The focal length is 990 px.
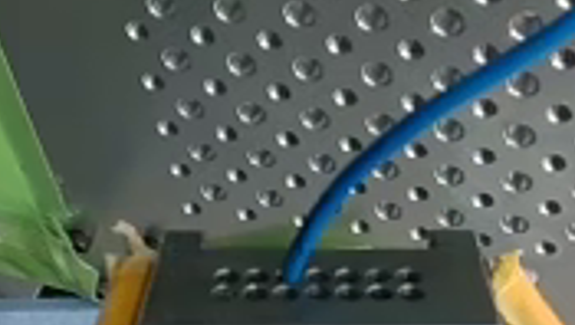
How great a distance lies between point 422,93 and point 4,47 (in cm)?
13.1

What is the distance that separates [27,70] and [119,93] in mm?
31

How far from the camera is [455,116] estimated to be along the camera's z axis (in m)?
0.284

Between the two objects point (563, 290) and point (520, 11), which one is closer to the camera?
point (520, 11)

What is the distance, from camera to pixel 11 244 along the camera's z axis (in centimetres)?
40.0

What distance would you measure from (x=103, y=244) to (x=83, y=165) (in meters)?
0.046

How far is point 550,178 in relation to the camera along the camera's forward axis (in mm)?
295

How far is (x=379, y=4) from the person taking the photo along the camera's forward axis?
0.858ft

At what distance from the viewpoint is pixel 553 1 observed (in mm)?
247

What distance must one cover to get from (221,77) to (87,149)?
0.068 meters

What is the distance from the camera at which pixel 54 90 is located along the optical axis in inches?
12.63

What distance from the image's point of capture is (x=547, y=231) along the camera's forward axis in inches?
12.32

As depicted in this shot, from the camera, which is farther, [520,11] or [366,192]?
[366,192]

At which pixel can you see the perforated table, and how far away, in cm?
[228, 60], 29.2 cm

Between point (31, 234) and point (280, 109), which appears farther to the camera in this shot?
point (31, 234)

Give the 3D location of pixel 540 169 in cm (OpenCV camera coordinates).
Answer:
(7.5, 0.2, 29.3)

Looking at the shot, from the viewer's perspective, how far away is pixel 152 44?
293mm

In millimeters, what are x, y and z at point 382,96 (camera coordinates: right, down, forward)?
(28, -19, 286)
